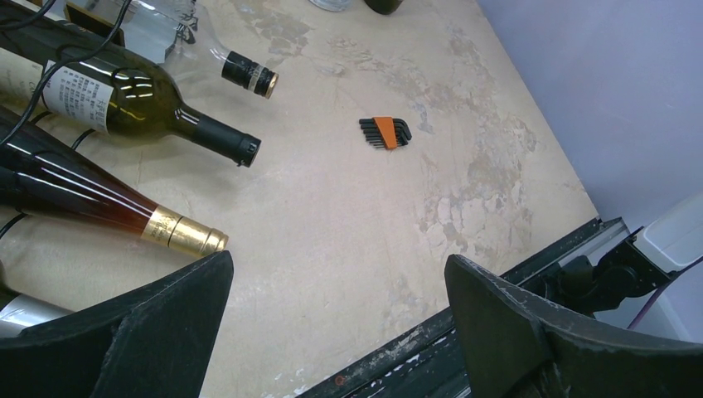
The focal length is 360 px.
> Checking: how far is the surface at (308, 172) from my camera right now? I need it in cm.
42.8
> Depth reading at the surface at (121, 61)? I need it in cm.
29.2
> Compared with the surface at (430, 175), is the surface at (203, 133) farther from the camera? True or false?
false
> Range to the surface at (62, 357)? I need it in cm.
6.2
> Which is closer to where the photo was taken from, the surface at (480, 116) or the surface at (283, 134)?
surface at (283, 134)
> Between the surface at (283, 134) and the surface at (203, 133), what's the distance? I need it in cm.
12.5
